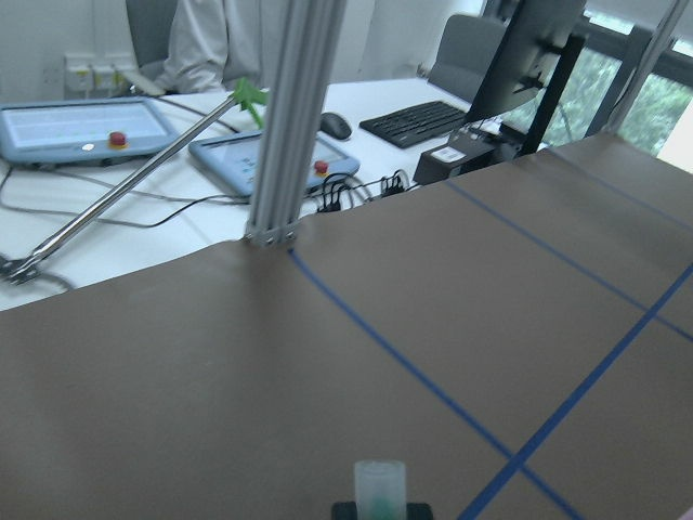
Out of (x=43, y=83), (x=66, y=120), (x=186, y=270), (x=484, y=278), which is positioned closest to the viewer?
(x=186, y=270)

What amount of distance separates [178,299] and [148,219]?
33.1cm

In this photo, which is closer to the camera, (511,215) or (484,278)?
(484,278)

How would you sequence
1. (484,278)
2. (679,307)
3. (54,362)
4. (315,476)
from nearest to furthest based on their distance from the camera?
(315,476) < (54,362) < (484,278) < (679,307)

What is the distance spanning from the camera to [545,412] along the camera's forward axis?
52.4cm

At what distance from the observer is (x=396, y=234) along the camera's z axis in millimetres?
742

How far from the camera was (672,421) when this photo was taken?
1.820ft

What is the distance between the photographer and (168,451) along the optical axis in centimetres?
39.8

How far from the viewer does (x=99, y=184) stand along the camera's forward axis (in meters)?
0.85

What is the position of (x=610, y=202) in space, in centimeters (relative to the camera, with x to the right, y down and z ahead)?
(54.2, -12.4, 103.2)

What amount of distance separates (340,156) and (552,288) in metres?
0.55

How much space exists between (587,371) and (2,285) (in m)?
0.72

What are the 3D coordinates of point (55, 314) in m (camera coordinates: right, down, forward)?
(-0.278, 0.050, 0.480)

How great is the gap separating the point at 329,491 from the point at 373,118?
43.62 inches

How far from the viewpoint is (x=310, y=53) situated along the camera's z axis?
514 millimetres

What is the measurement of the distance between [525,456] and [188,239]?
0.57 meters

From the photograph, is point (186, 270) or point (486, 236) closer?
point (186, 270)

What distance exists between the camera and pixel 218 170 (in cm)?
93.1

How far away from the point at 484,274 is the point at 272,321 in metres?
0.33

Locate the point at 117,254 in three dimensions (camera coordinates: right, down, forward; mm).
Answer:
(-332, -12, 729)

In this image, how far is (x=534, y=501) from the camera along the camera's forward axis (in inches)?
17.18

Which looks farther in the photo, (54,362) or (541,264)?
(541,264)

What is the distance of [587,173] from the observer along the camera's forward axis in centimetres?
113.9
